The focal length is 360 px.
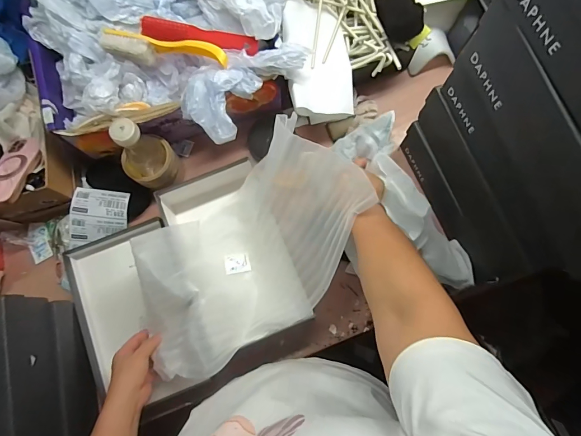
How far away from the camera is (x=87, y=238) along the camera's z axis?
66.4 cm

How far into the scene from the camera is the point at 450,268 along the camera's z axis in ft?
2.04

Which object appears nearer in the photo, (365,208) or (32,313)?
(365,208)

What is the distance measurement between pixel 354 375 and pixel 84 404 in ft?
1.42

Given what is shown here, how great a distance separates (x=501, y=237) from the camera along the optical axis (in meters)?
0.53

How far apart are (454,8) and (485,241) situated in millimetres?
437

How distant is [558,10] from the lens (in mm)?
306

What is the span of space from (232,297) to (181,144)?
0.33 metres

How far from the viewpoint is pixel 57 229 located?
0.68 metres

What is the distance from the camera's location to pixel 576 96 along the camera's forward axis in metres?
0.31

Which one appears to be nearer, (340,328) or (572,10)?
(572,10)

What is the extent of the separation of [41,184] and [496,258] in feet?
2.50

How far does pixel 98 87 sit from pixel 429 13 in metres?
0.62

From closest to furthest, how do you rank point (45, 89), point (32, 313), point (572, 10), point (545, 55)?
point (572, 10) → point (545, 55) → point (32, 313) → point (45, 89)

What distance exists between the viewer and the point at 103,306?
654mm

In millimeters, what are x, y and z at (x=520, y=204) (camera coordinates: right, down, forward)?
(285, -17, 444)

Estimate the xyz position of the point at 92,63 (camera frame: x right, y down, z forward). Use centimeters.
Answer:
(-33.2, -25.9, 60.3)

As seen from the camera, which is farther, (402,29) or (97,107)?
(402,29)

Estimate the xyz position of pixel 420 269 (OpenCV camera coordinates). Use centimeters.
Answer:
(13.0, 5.2, 35.9)

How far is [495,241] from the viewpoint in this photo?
55.4cm

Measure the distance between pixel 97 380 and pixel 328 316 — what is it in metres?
0.41

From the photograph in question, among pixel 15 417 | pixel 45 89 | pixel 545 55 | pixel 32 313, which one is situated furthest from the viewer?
pixel 45 89

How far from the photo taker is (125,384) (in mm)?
501
